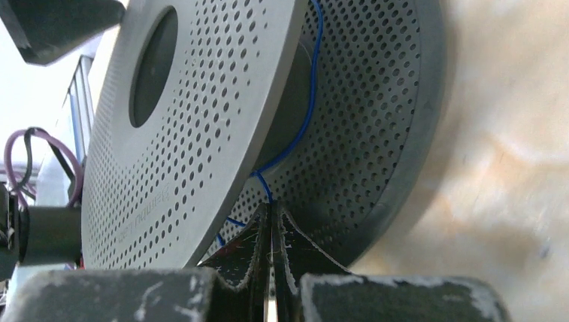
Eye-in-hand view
The point at (470, 213) appears at a camera distance of 11.2 centimetres.
Behind the point at (562, 15), at a greater camera distance, sits the point at (306, 97), by 5.9 centimetres.
Relative to the point at (342, 41), the point at (59, 239) is further back by 17.8 centimetres.
Seen from the camera, the point at (406, 153) lies at a depth of 12.6 centimetres.
